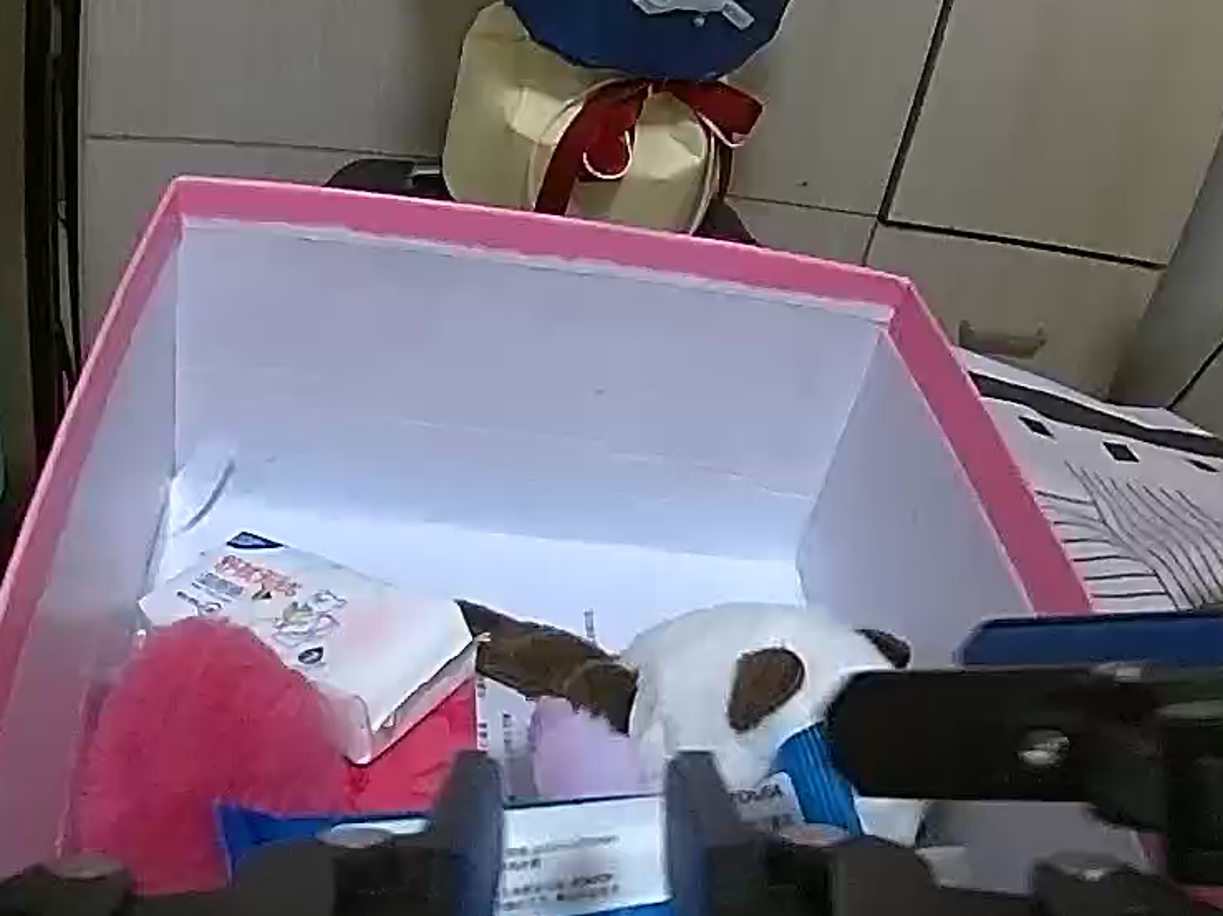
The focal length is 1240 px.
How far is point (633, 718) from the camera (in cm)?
27.0
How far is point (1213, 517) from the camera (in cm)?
52.3
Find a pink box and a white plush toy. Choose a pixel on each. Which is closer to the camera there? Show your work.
Pink box: pixel (570, 423), depth ≈ 36.3 cm
White plush toy: pixel (736, 684), depth ≈ 26.1 cm
Depths: 26.1 < 36.3
Closer to the camera: white plush toy
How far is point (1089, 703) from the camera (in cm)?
13.0
